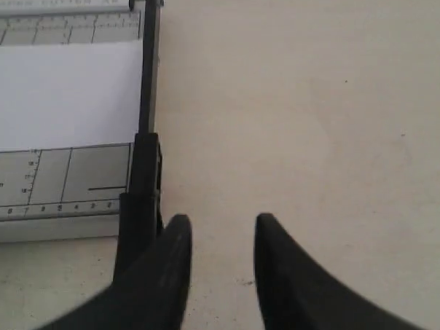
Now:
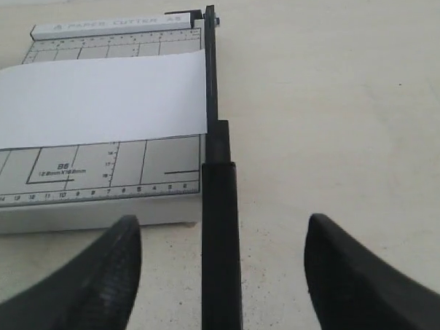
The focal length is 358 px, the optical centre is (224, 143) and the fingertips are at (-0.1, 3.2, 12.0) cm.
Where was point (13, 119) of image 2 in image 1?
out of view
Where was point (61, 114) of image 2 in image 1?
out of view
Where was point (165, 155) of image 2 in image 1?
[91, 168]
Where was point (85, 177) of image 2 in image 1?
[2, 192]
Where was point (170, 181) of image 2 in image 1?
[94, 198]
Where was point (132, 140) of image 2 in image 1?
[56, 148]
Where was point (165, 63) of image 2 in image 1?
[98, 54]
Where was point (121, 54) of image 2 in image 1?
[49, 40]
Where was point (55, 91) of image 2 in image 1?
out of view
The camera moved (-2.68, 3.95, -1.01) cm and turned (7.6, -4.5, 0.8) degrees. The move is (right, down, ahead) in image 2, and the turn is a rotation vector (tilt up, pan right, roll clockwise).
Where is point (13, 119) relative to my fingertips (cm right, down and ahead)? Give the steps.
In image 1: out of view, so can't triangulate
Depth ~ 27.8 cm
Right of the camera ~ -16.2 cm
Down from the camera ~ -1.8 cm
From the fingertips = (right, down, depth) - fingertips = (-16.2, -1.8, 27.8) - (-0.1, 3.2, 12.0) = (-16.1, -5.0, 15.8) cm
Would the fingertips close on that exact spot? no
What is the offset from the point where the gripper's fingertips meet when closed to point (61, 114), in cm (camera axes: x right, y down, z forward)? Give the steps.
In image 1: out of view, so can't triangulate
Depth ~ 27.9 cm
Right of the camera = (x - centre x) * depth / focal length = (61 - 224) * 27.9 / 358 = -12.7 cm
Down from the camera = (y - centre y) * depth / focal length = (114 - 143) * 27.9 / 358 = -2.3 cm
From the fingertips = (right, down, depth) - fingertips = (-12.7, -2.3, 27.9) - (-0.1, 3.2, 12.0) = (-12.6, -5.5, 15.9) cm
Would the fingertips close on that exact spot? no
